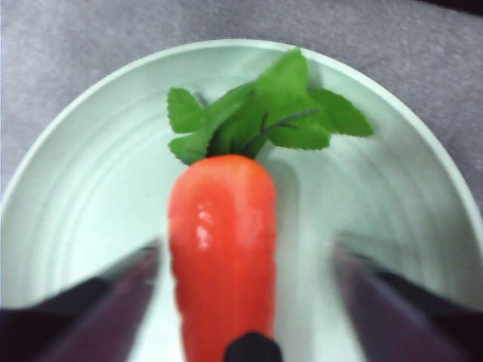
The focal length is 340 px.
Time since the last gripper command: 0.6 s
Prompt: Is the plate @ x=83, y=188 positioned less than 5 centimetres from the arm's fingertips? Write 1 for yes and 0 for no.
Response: 0

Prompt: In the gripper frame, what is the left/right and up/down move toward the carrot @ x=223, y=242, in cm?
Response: left 0.8 centimetres / up 1.2 centimetres

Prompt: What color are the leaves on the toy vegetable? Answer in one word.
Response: Green

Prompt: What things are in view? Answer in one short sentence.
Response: A toy carrot with leaves, a pale round dish, a gray surface and dark blurry gripper fingers are in view.

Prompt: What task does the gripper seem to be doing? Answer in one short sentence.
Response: It seems to be picking up or placing a toy carrot in a round dish.

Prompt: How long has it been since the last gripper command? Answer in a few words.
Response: 0.6 seconds

